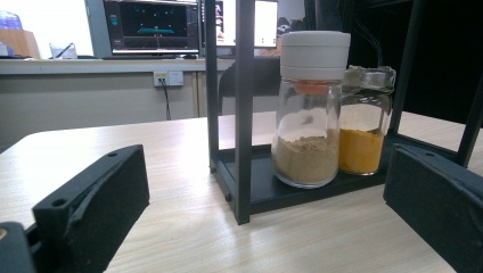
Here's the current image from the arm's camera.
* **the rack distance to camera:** 25.9 centimetres
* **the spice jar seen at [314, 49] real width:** 6.0 centimetres
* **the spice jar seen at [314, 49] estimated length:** 14.9 centimetres
